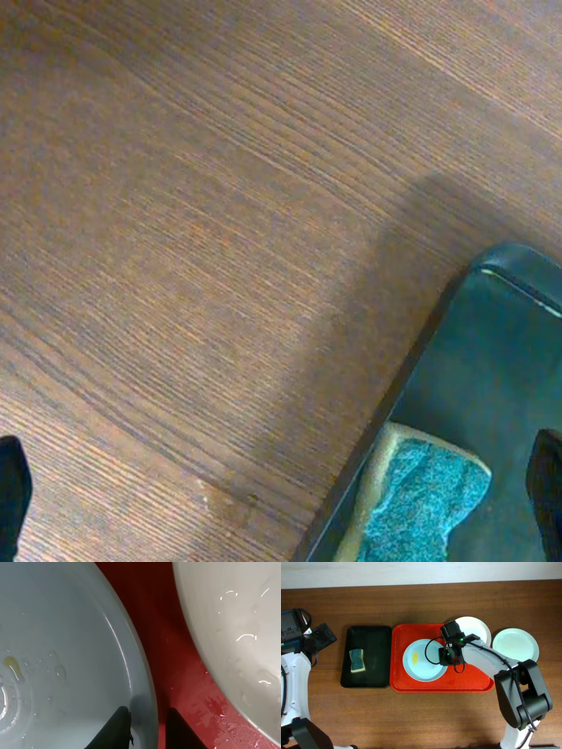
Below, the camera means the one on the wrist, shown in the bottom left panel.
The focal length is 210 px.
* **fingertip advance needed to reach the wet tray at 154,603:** 1.8 centimeters
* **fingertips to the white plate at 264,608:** 6.7 centimeters
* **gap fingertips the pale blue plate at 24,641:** 6.9 centimeters
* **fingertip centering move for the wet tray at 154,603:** right: 0.4 centimeters, up: 4.8 centimeters
